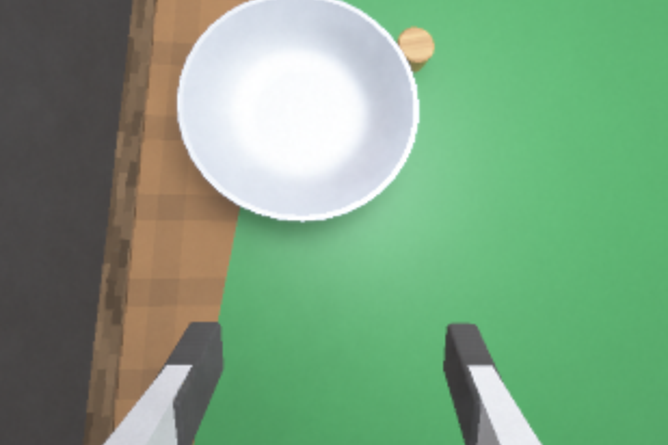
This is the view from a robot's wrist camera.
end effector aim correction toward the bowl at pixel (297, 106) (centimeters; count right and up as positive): -3.5, 4.5
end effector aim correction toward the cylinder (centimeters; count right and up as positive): 5.1, 8.6
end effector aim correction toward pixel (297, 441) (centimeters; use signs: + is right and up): -3.1, -15.7
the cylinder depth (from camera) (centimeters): 30.7
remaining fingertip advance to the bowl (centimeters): 20.4
